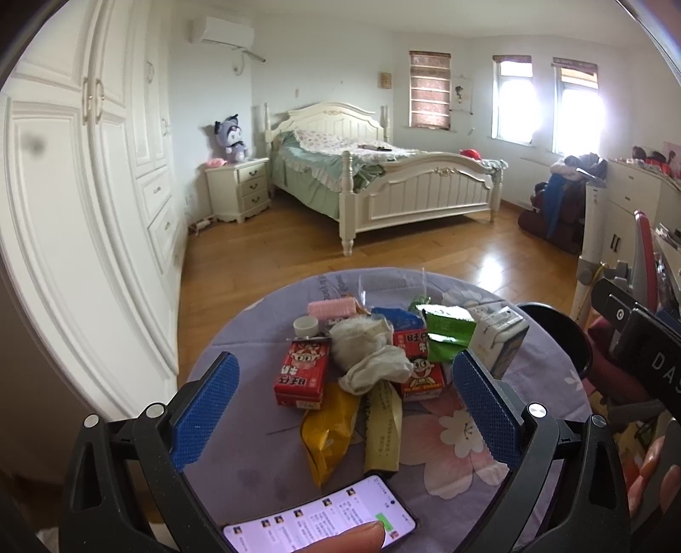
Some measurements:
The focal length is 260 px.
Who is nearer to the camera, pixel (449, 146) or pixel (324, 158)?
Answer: pixel (324, 158)
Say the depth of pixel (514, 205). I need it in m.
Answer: 2.86m
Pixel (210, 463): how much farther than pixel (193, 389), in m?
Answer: 0.12m
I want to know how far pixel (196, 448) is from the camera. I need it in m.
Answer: 0.07m
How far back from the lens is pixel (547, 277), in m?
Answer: 1.49m
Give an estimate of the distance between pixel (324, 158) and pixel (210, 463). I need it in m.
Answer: 2.03m
